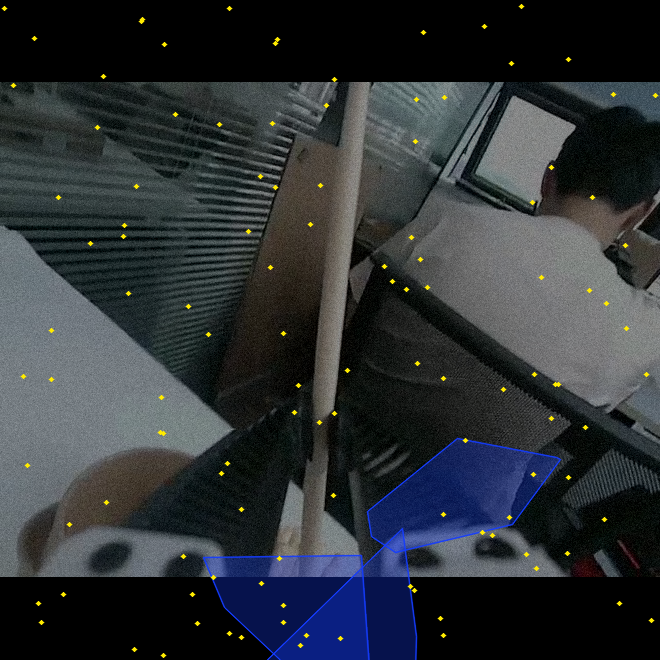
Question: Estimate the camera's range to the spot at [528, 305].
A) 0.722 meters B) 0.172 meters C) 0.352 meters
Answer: A) 0.722 meters

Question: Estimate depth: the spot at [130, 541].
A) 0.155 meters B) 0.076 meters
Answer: B) 0.076 meters

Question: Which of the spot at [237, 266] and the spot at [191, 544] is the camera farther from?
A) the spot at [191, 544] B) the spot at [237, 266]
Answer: B) the spot at [237, 266]

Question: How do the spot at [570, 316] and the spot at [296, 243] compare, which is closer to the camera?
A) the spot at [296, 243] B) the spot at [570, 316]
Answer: B) the spot at [570, 316]

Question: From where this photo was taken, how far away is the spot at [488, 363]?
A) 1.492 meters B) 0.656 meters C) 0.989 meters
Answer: B) 0.656 meters

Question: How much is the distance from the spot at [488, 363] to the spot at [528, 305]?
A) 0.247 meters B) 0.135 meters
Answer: B) 0.135 meters

